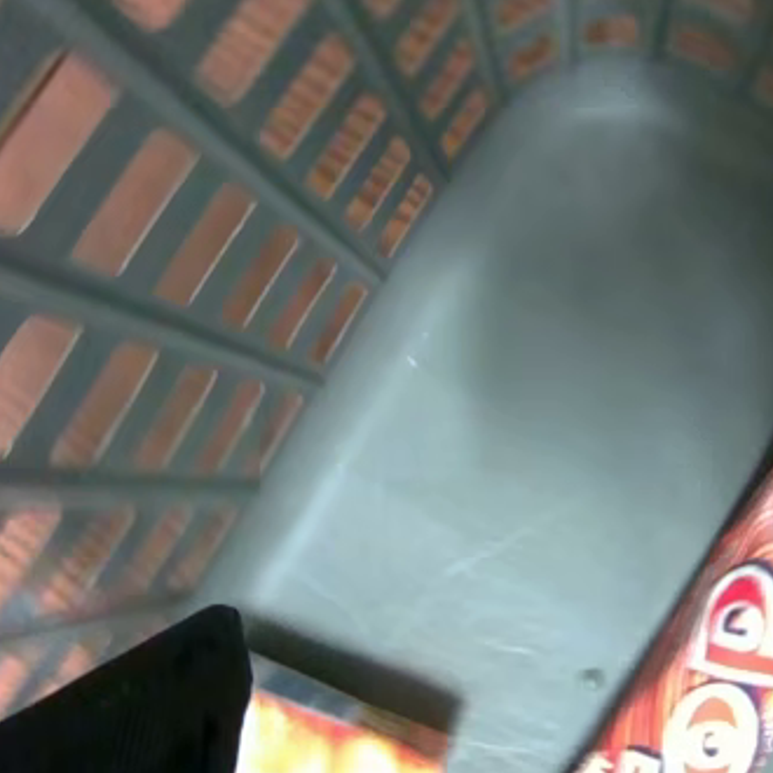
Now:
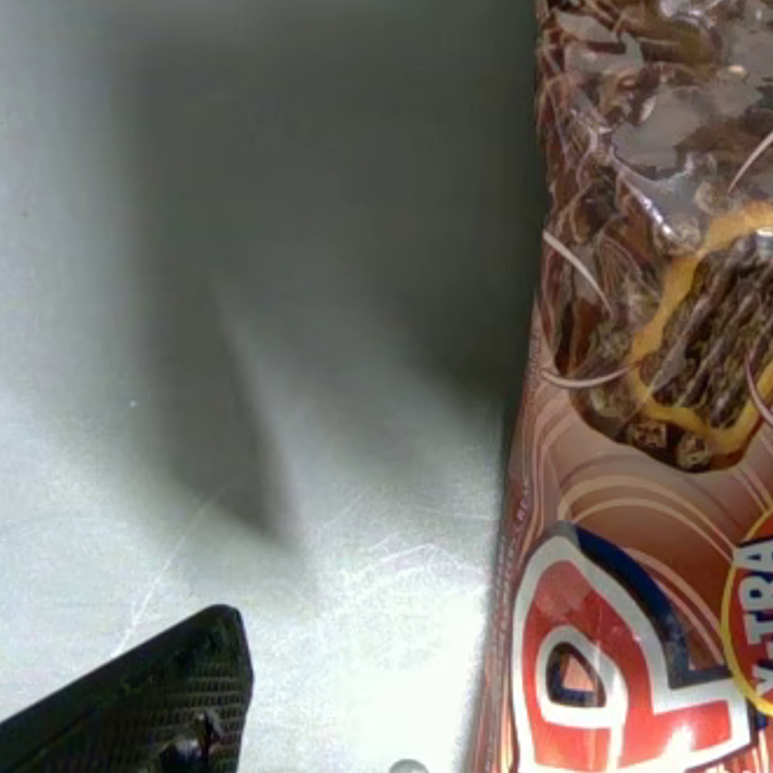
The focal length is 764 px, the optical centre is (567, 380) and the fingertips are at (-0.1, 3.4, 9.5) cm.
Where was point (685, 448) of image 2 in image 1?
out of view
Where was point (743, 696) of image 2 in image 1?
out of view
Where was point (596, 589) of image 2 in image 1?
[761, 590]
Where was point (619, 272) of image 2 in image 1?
out of view
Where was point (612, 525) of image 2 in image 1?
out of view
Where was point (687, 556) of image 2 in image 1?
out of view
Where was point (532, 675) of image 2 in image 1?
[715, 620]
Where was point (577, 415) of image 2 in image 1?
out of view
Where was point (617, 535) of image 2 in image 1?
out of view
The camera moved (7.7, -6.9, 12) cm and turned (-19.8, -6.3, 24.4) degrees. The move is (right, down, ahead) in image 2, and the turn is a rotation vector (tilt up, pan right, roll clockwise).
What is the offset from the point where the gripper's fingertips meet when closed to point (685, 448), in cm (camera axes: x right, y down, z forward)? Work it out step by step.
Match in image 1: out of view, so can't triangulate
Depth: about 8.0 cm
Right of the camera = (x - centre x) * depth / focal length = (685 - 567) * 8.0 / 764 = 1.2 cm
Down from the camera = (y - centre y) * depth / focal length = (448 - 380) * 8.0 / 764 = 0.7 cm
Offset = (right, down, depth) - fingertips = (1.2, 0.7, 8.0) - (-0.1, 3.4, 9.5) = (1.3, -2.7, -1.5) cm
Would closing now pinch that exact spot? no
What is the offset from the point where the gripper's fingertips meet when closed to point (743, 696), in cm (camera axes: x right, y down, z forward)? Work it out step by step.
Match in image 1: out of view, so can't triangulate
Depth: about 8.7 cm
Right of the camera = (x - centre x) * depth / focal length = (743 - 567) * 8.7 / 764 = 2.0 cm
Down from the camera = (y - centre y) * depth / focal length = (696 - 380) * 8.7 / 764 = 3.6 cm
Offset = (right, down, depth) - fingertips = (2.0, 3.6, 8.7) - (-0.1, 3.4, 9.5) = (2.1, 0.2, -0.8) cm
Would closing now pinch that exact spot? maybe
